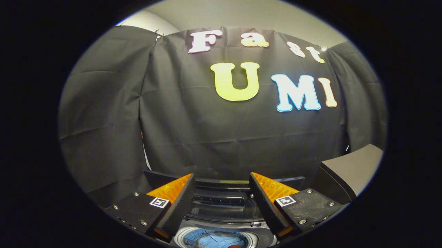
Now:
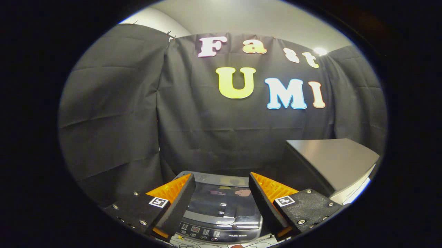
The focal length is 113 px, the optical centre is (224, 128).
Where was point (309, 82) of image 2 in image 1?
[319, 79]
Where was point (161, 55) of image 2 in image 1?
[145, 55]
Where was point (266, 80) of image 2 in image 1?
[272, 77]
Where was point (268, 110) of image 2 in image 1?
[278, 113]
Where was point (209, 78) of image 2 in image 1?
[202, 76]
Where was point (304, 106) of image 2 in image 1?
[318, 106]
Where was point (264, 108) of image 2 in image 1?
[273, 111]
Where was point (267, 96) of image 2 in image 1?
[276, 97]
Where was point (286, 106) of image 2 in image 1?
[298, 107]
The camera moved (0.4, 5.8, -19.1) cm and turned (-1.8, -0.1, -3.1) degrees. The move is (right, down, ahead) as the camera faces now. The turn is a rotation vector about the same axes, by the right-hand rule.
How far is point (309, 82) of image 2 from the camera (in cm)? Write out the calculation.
Match in image 1: (319, 79)
Lens distortion: too large to triangulate
Depth ≈ 77.7 cm
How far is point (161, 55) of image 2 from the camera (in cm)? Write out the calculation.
Match in image 1: (145, 55)
Lens distortion: too large to triangulate
Depth ≈ 71.8 cm
